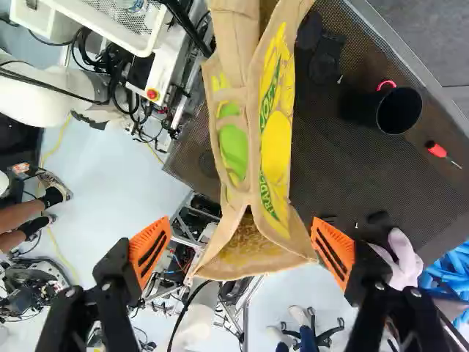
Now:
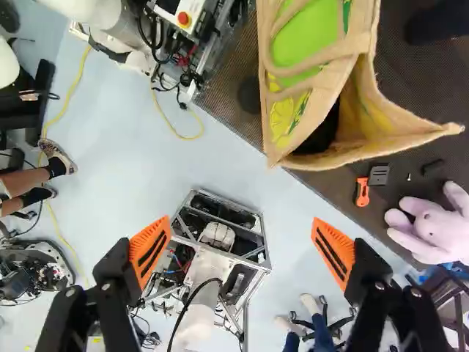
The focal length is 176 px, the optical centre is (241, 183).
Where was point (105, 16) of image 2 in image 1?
[80, 102]
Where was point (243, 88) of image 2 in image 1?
[203, 158]
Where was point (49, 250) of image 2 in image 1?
[50, 269]
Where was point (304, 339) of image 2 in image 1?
[295, 348]
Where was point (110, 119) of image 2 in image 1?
[101, 152]
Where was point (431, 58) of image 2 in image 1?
[367, 130]
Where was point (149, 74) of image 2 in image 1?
[129, 130]
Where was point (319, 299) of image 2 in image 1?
[307, 311]
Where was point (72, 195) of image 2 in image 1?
[70, 219]
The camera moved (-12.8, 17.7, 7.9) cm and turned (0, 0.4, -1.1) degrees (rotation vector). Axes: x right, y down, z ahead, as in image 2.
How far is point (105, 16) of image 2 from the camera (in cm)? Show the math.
In image 1: (80, 102)
Lens distortion: too large to triangulate
Depth ≈ 41.4 cm
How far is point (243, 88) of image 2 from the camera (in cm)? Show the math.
In image 1: (203, 158)
Lens distortion: small
Without the rotation = (203, 158) rotated by (0, -0.4, 1.1) degrees = (202, 157)
Shift in y = 157 - 88 = 69 px
Pixels from centre = 157 - 183 = -26 px
Depth = (focal length × move down - pixels from centre × move ahead) / shift = (176 × 17.7 - (-26) × 7.9) / 69 = (3115.2 - (-205.4)) / 69 = 3320.6 / 69 = 48.1 cm
